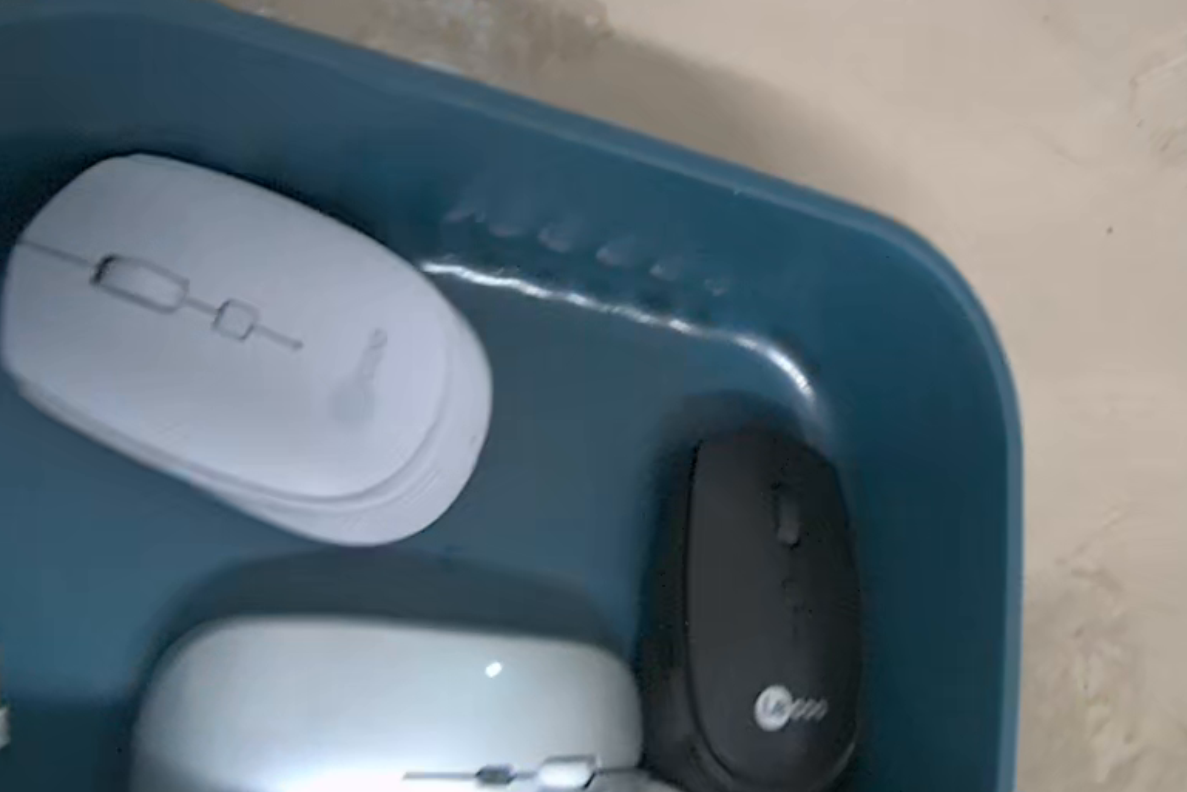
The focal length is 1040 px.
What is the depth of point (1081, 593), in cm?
34.4
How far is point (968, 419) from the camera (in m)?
0.257
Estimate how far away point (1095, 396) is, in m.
0.357
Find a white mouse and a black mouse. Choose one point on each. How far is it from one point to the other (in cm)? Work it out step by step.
White mouse: pixel (224, 331), depth: about 20.1 cm
Black mouse: pixel (749, 639), depth: about 25.5 cm
Offset in the image plane: about 12.4 cm
Depth offset = 25.5 - 20.1 = 5.4 cm
Straight-line distance = sqrt(offset in the image plane^2 + depth offset^2) = sqrt(12.4^2 + 5.4^2) = 13.5 cm
